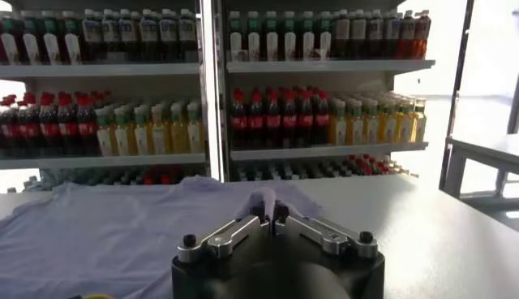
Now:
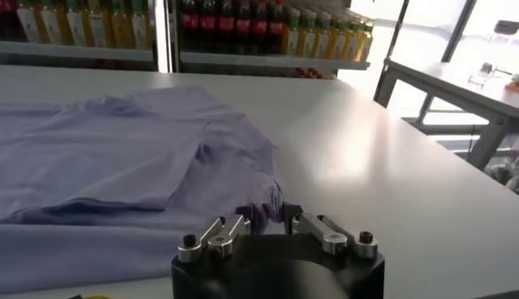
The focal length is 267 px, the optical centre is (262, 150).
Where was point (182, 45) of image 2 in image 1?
[232, 145]
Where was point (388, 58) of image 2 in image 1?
[450, 136]
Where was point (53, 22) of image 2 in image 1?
[123, 137]
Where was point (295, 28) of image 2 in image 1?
[342, 117]
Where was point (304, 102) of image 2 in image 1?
[374, 211]
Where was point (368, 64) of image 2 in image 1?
[426, 144]
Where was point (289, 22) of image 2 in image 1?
[334, 112]
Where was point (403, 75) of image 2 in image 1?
[470, 153]
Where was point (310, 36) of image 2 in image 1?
[358, 123]
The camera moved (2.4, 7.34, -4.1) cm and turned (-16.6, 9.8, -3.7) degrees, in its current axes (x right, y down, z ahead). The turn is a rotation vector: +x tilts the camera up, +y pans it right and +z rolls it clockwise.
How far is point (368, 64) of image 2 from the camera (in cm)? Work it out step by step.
Same point in image 1: (426, 144)
Lens distortion: small
Without the rotation = (426, 144) rotated by (16.6, -9.8, 3.7) degrees = (376, 77)
Parallax in y = 77 - 64 = 13 px
Pixels from centre = 77 - 150 = -73 px
Depth = (focal length · move down - pixels from centre · move ahead) / parallax = (267 · 7.34 - (-73) · (-4.1)) / 13 = (1959.78 - 299.3) / 13 = 1660.48 / 13 = 127.7 cm
